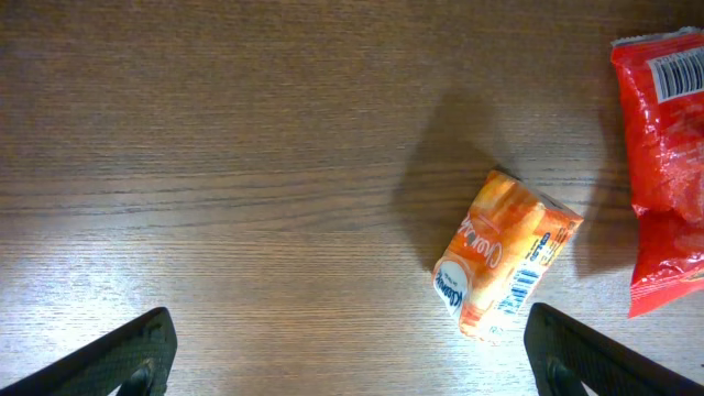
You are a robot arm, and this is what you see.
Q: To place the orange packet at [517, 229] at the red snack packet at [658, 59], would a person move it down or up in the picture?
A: Up
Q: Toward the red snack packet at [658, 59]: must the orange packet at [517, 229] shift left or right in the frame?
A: Right
